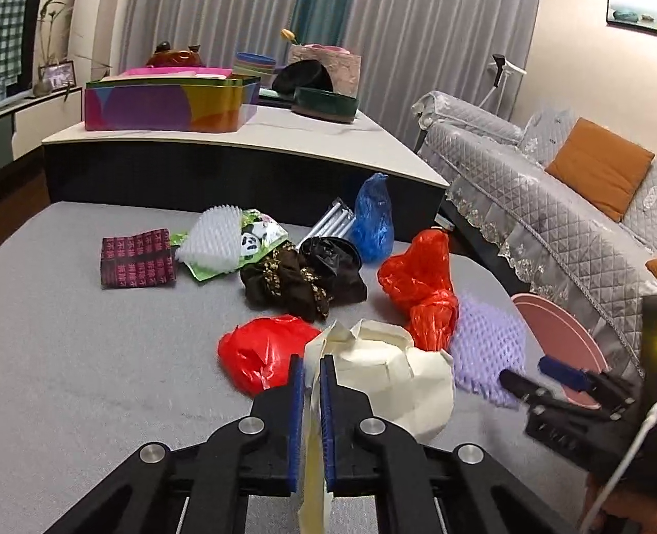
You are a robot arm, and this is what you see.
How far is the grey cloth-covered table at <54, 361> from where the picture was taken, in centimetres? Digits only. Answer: 17.1
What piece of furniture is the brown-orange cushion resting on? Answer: The cushion is on the sofa with the quilted, lace-trimmed cover.
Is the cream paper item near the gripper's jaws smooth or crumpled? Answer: Crumpled
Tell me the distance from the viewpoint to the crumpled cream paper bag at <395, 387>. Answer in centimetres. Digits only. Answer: 17.4
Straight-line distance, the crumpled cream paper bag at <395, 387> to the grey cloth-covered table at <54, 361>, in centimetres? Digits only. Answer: 25.4
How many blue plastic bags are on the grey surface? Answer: There is one blue plastic bag.
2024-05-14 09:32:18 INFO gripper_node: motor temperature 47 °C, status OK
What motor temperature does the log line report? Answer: 47 °C
